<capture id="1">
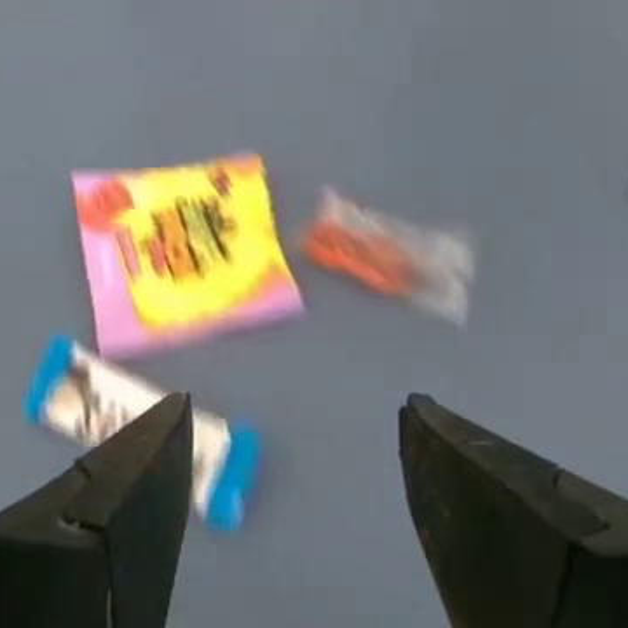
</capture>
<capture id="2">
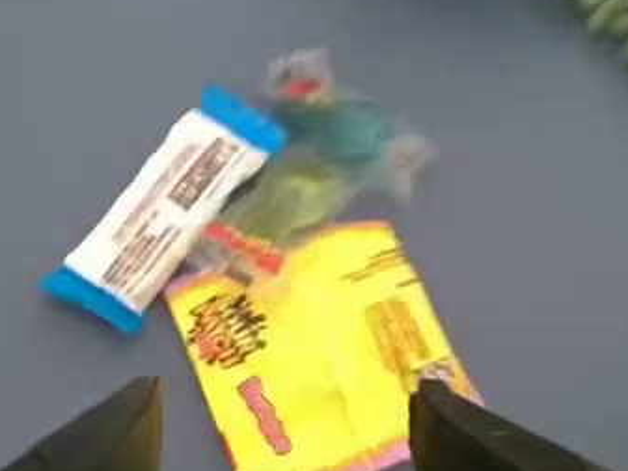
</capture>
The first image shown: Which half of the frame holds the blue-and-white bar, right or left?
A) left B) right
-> A
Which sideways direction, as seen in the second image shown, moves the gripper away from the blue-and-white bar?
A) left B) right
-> B
